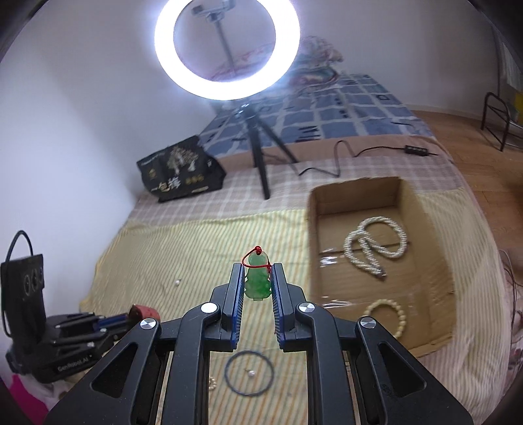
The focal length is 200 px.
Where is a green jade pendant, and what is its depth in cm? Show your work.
Location: (257, 283)
Opposite edges: (254, 247), (260, 300)
Span in the image = √((260 − 254)² + (300 − 247)²) = 53 px
Actual span ≈ 3.4 cm
Distance = focal length × actual span ÷ span in the image = 200 × 3.4 ÷ 53 = 12.8 cm
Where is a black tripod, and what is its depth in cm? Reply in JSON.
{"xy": [257, 150], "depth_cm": 40.1}
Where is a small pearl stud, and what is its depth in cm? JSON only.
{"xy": [251, 372], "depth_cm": 21.1}
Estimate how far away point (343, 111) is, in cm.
65.8
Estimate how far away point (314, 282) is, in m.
0.23
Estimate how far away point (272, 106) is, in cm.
89.2
